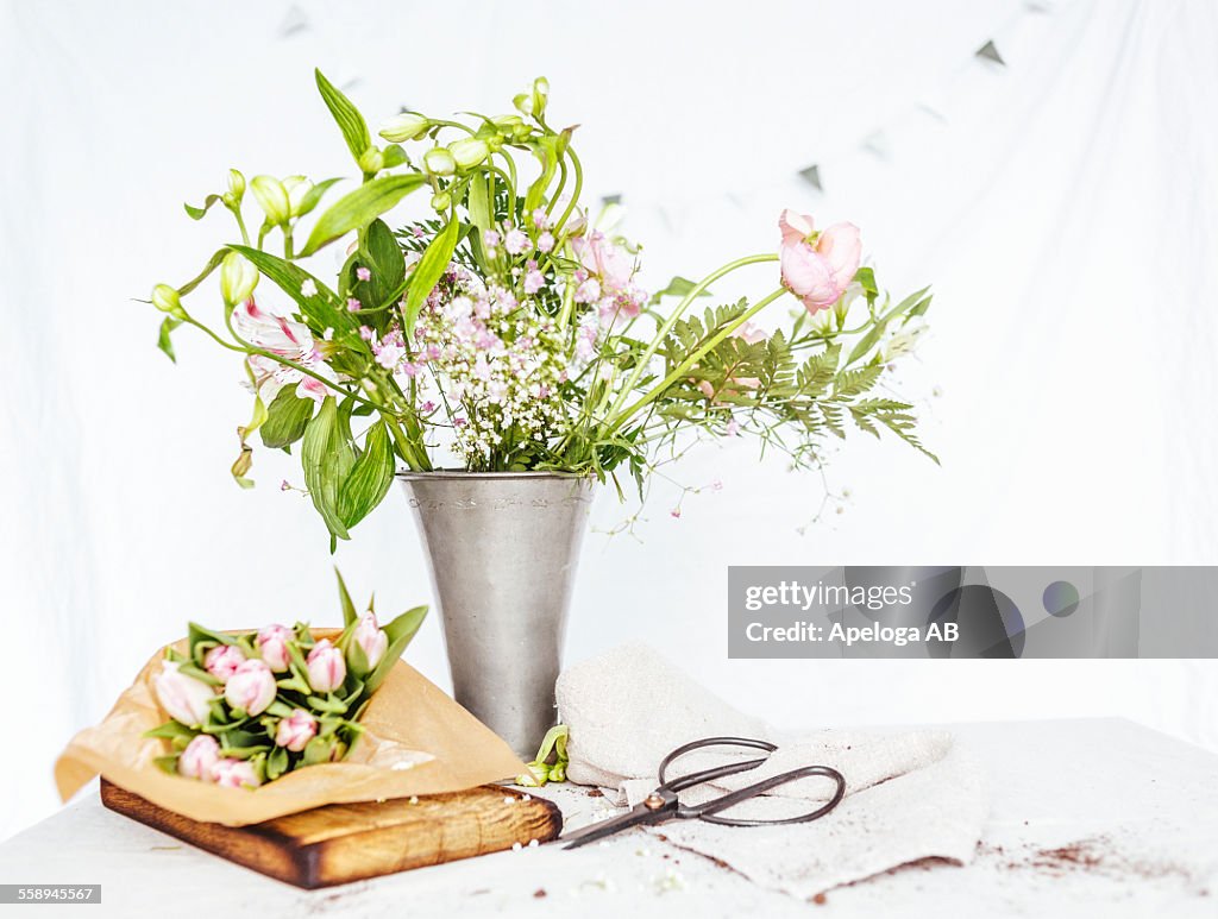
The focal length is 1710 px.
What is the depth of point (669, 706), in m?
1.350
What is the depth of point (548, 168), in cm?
129.7
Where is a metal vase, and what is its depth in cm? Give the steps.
Position in the image: (503, 585)
Edges: (494, 473), (522, 759)
Size in the image = √((522 − 494)² + (759 − 473)²) = 287 px
True size ≈ 21.8 cm
Distance from the camera = focal length × true size ÷ size in the image = 1710 × 21.8 ÷ 287 = 129.9 cm
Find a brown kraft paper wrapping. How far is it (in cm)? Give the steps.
Position in the image: (369, 768)
Edges: (55, 765), (508, 750)
Size in the image = √((508 − 55)² + (765 − 750)²) = 453 px
True size ≈ 30.1 cm
Distance from the camera = focal length × true size ÷ size in the image = 1710 × 30.1 ÷ 453 = 113.6 cm
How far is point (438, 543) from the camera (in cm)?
129.7
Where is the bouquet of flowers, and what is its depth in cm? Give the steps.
Position in the image: (522, 321)
Edges: (157, 285), (906, 352)
Size in the image = √((906 − 157)² + (352 − 285)²) = 752 px
True size ≈ 57.1 cm
Distance from the camera = focal length × true size ÷ size in the image = 1710 × 57.1 ÷ 752 = 129.8 cm
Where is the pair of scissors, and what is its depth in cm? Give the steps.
Position in the image: (710, 809)
Edges: (559, 839), (834, 769)
Size in the image = √((834 − 559)² + (839 − 769)²) = 284 px
True size ≈ 19.5 cm
Distance from the camera = focal length × true size ÷ size in the image = 1710 × 19.5 ÷ 284 = 117.4 cm
